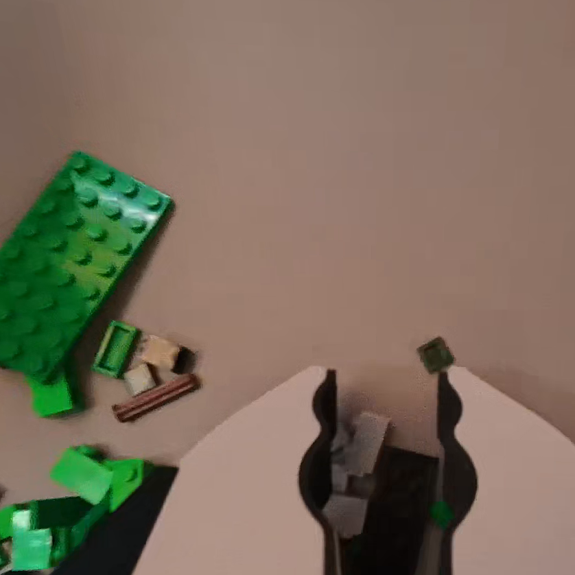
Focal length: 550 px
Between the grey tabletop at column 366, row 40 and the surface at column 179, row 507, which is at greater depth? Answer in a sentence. The grey tabletop at column 366, row 40 is the more distant one.
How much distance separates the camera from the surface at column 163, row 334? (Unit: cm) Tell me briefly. Approximately 17.2 cm.
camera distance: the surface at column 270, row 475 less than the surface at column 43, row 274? yes
